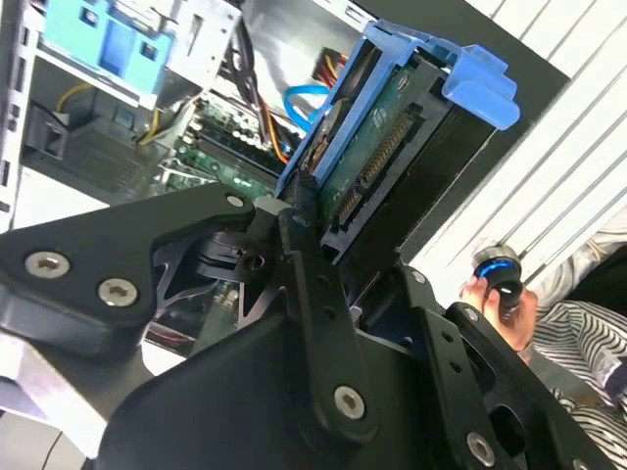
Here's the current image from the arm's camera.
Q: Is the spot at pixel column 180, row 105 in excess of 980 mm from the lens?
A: No
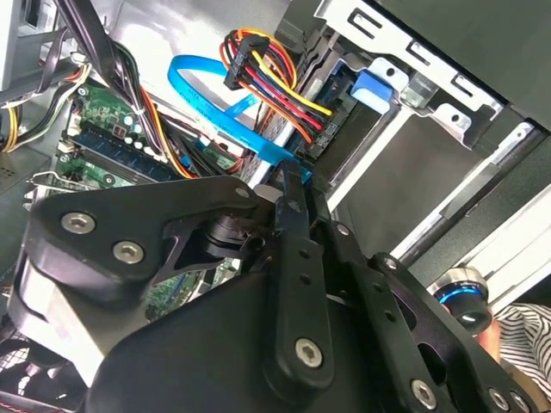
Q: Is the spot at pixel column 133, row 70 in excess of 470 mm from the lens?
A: No
